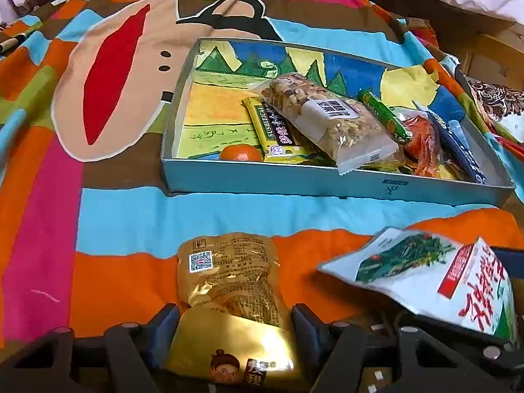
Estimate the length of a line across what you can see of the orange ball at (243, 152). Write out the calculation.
Physical size ≈ 3.1 cm
Opposite edges: (220, 151), (260, 153)
Size in pixels = √((260 - 220)² + (153 - 151)²) = 40 px
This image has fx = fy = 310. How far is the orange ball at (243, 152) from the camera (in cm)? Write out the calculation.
Depth = focal length × physical size / size in pixels = 310 × 3.1 / 40 = 24.0 cm
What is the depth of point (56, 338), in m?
0.09
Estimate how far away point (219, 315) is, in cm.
13.2
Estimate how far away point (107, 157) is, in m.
0.24
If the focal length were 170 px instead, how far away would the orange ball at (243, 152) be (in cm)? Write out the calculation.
Depth = focal length × physical size / size in pixels = 170 × 3.1 / 40 = 13.2 cm
